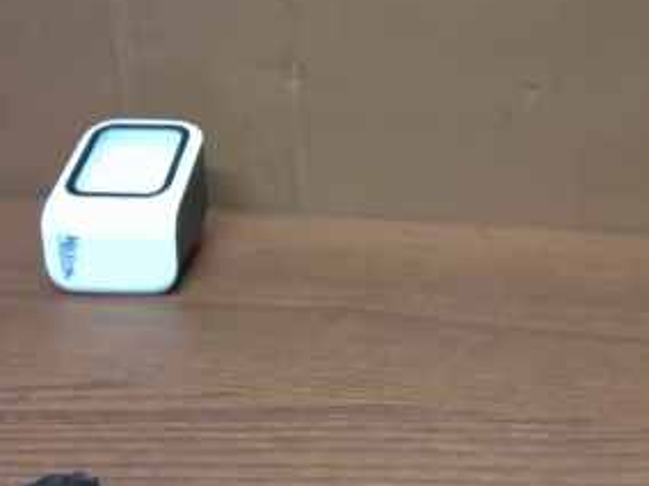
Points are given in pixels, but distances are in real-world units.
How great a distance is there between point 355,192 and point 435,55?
5.43 inches

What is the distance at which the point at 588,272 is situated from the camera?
1.751ft

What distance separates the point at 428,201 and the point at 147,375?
0.937ft

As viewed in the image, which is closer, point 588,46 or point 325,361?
point 325,361

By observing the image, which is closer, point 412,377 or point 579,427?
point 579,427

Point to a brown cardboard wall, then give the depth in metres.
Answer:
(641, 21), 0.524 metres

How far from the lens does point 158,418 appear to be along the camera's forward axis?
41.2 cm

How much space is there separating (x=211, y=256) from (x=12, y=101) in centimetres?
24.8

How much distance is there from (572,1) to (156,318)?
372 millimetres

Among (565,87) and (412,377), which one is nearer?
(412,377)

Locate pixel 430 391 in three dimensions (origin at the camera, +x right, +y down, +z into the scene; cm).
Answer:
(6.1, 8.4, 41.8)

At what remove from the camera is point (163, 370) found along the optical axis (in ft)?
1.483

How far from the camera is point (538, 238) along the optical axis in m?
0.592

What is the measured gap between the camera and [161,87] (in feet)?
2.127

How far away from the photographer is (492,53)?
1.847ft

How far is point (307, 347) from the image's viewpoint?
465 mm

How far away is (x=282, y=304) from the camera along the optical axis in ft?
1.687

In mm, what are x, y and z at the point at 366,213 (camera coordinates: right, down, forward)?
(39, -26, 650)
